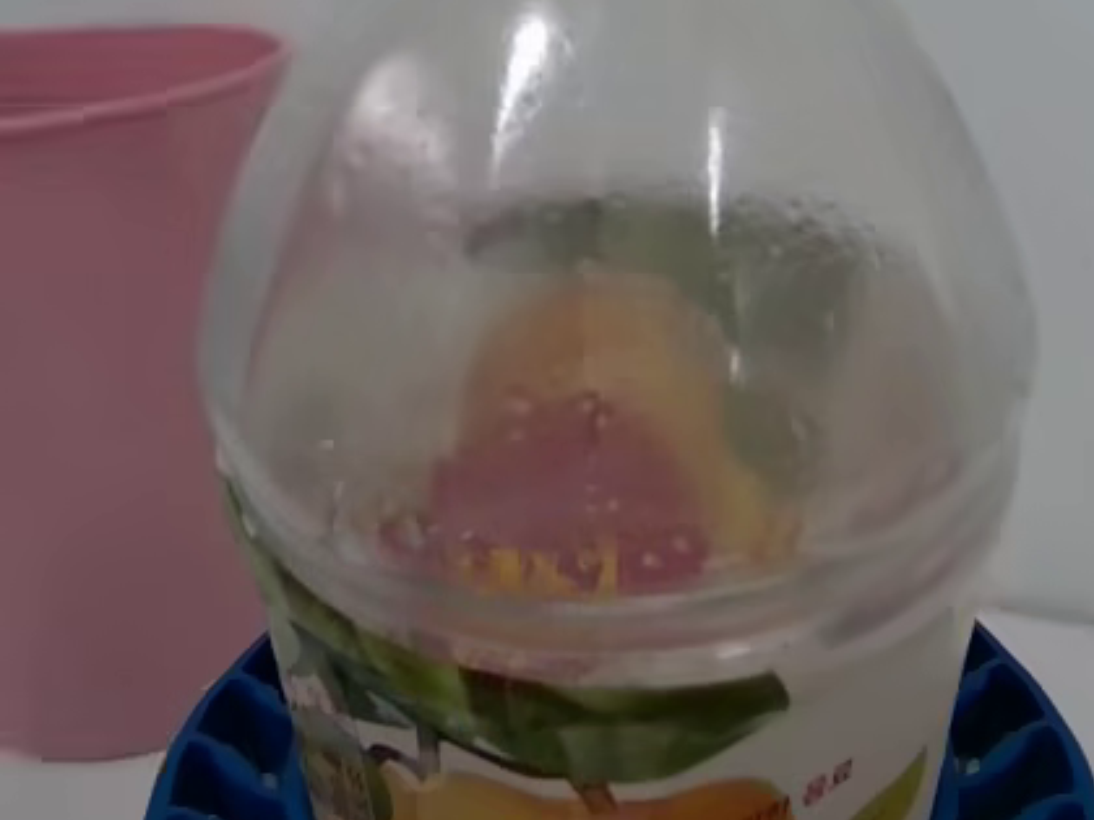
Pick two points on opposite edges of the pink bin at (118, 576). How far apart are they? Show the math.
True size ≈ 26.3 cm
Opposite edges: (141, 29), (141, 751)
Apparent size = 751 - 29 = 722 px
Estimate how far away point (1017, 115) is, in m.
0.335
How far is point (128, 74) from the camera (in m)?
0.396
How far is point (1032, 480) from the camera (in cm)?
38.2
